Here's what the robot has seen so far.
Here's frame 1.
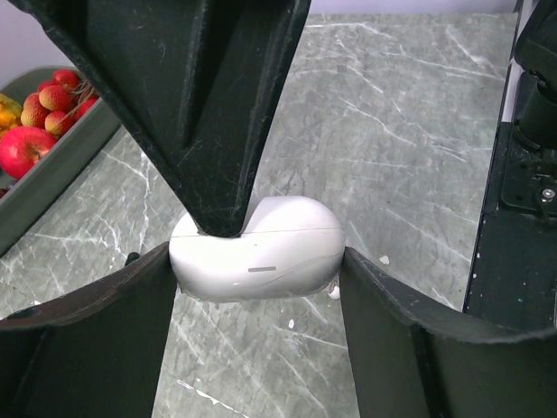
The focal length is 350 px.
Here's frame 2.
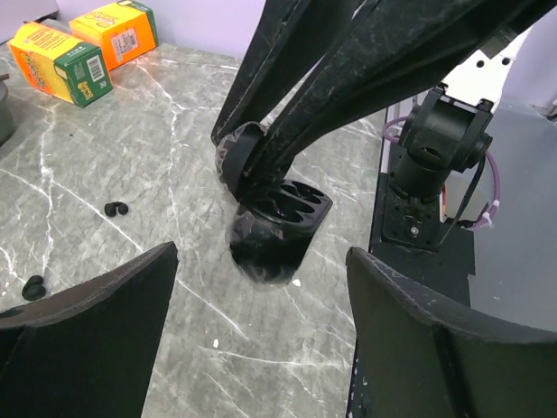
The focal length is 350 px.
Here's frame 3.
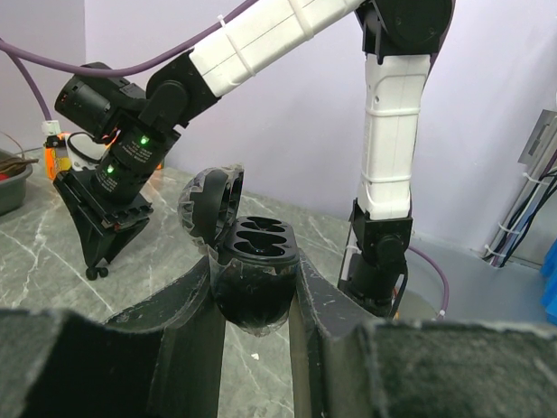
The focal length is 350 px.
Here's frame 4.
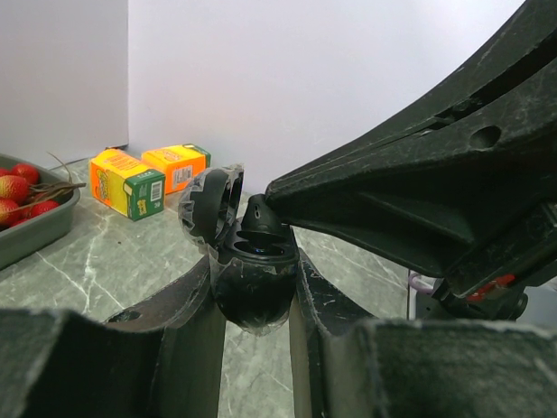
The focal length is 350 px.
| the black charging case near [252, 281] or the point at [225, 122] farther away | point at [225, 122] |
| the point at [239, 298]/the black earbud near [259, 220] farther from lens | black earbud near [259, 220] |
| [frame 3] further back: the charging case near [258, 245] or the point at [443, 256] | point at [443, 256] |
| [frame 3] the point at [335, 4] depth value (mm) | 336 |
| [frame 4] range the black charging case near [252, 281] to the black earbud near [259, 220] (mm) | 31 |
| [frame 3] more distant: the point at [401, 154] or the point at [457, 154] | point at [457, 154] |
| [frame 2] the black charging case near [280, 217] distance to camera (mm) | 100 |
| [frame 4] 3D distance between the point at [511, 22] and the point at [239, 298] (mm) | 122 |
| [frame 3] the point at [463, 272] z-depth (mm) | 667 |
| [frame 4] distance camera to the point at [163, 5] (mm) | 724 |
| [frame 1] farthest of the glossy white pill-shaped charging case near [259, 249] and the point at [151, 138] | glossy white pill-shaped charging case near [259, 249] |
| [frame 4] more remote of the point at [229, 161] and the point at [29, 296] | point at [229, 161] |
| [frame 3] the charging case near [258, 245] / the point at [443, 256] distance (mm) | 673 |
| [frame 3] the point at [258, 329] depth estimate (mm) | 113 |
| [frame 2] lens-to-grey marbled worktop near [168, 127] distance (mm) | 535 |
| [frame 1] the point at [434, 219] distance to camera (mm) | 348 |
